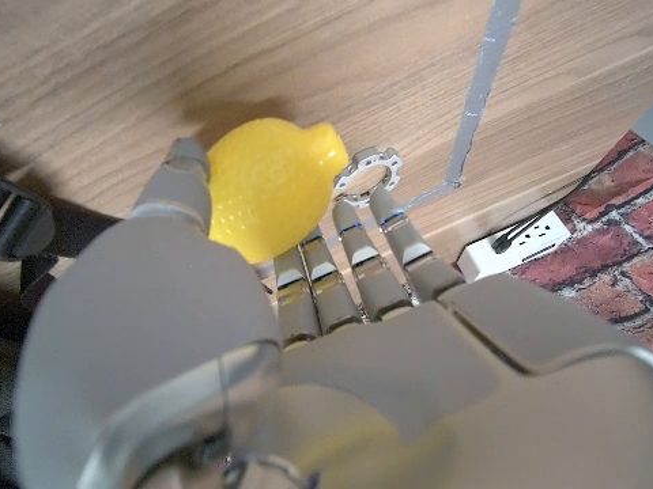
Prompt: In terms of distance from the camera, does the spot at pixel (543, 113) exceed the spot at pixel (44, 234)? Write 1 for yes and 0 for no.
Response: 1

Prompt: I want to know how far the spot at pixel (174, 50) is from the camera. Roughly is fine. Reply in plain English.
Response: Relative to the camera, the spot at pixel (174, 50) sits at a depth of 13cm.

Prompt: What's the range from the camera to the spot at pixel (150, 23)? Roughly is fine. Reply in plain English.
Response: Along the camera's viewing axis, the spot at pixel (150, 23) is 12cm out.

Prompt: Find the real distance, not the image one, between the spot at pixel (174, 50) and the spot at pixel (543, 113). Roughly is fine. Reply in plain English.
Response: The distance from the spot at pixel (174, 50) to the spot at pixel (543, 113) is 28cm.

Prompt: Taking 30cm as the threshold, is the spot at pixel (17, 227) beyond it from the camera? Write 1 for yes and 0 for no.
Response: 0

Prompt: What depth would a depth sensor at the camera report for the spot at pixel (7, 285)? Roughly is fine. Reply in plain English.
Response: The scene depth at the spot at pixel (7, 285) is 19cm.

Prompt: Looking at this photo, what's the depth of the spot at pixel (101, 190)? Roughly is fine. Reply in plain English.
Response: Seen from the camera, the spot at pixel (101, 190) lies at a depth of 16cm.

